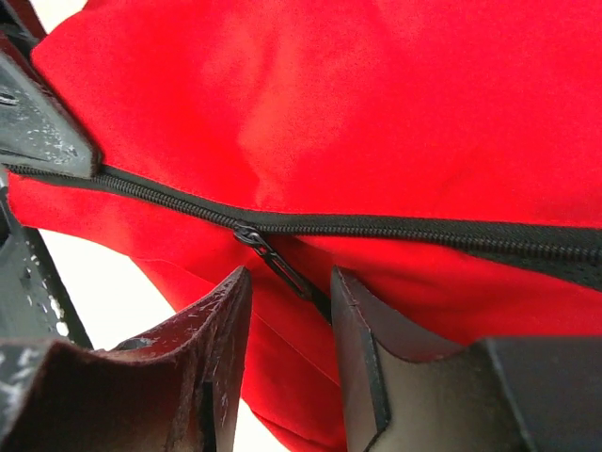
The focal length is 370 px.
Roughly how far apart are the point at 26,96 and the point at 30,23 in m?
0.040

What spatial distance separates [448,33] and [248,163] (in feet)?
0.256

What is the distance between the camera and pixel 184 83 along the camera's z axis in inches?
5.75

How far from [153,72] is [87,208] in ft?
0.214

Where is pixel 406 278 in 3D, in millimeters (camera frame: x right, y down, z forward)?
(35, 16, 122)

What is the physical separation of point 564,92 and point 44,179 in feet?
0.629

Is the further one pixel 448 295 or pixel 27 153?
pixel 27 153

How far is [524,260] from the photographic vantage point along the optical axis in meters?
0.106

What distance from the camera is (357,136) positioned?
0.395 feet

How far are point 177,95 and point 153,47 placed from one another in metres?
0.022

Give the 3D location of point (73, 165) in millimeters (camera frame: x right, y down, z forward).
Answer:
(-87, -24, 140)

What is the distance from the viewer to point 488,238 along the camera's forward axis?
10.7cm

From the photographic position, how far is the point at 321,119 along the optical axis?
0.123 meters

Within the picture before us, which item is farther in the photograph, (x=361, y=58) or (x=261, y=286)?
(x=261, y=286)

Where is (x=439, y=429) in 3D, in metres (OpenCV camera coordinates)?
(0.017, 0.025, 0.046)

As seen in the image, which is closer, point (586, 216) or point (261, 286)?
point (586, 216)

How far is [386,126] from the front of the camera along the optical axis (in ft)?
0.389

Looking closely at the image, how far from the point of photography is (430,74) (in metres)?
0.115

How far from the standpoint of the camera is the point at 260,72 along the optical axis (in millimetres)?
136

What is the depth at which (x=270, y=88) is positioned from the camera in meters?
0.133

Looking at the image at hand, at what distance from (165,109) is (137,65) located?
2.1 centimetres
